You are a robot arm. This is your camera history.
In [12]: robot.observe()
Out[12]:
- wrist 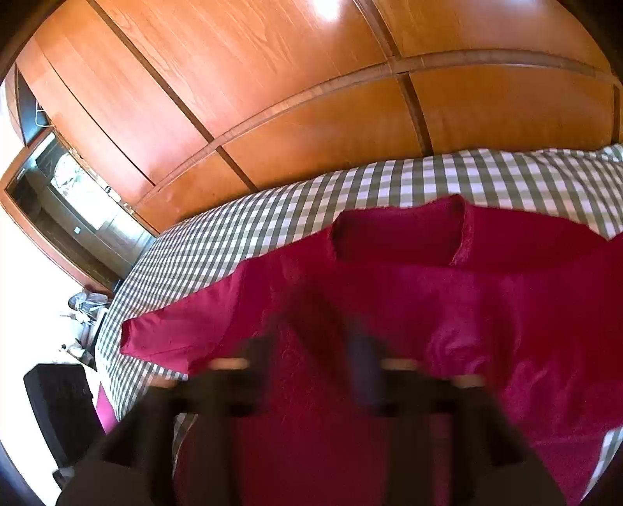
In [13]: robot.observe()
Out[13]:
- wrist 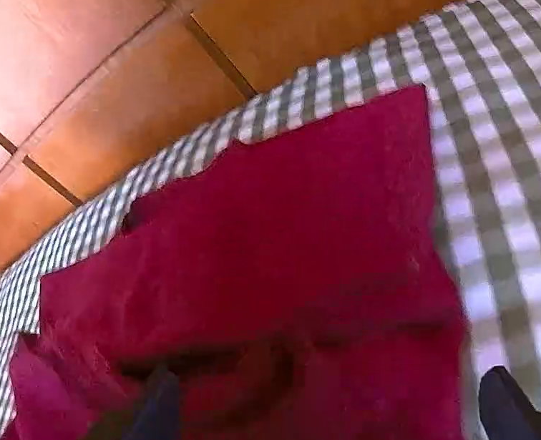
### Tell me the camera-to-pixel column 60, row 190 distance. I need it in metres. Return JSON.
{"value_m": 0.709}

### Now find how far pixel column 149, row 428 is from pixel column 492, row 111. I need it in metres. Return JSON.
{"value_m": 0.273}

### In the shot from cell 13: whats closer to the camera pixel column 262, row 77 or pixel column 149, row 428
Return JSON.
{"value": "pixel column 149, row 428"}

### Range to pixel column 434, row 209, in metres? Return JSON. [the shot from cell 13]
{"value_m": 0.243}

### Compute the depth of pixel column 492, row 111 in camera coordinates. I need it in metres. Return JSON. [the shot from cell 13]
{"value_m": 0.260}

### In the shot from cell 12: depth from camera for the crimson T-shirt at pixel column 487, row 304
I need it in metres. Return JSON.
{"value_m": 0.143}

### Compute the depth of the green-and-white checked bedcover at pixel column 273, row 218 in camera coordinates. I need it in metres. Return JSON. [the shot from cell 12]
{"value_m": 0.391}

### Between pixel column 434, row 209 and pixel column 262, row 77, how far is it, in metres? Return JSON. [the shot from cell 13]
{"value_m": 0.340}

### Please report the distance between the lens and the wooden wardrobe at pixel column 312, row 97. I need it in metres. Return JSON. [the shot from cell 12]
{"value_m": 0.315}

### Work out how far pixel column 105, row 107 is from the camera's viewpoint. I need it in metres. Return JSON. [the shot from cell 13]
{"value_m": 0.580}

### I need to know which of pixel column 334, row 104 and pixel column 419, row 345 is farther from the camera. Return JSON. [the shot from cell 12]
{"value": "pixel column 334, row 104"}

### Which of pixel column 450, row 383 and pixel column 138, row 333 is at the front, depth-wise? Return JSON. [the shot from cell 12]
{"value": "pixel column 450, row 383"}

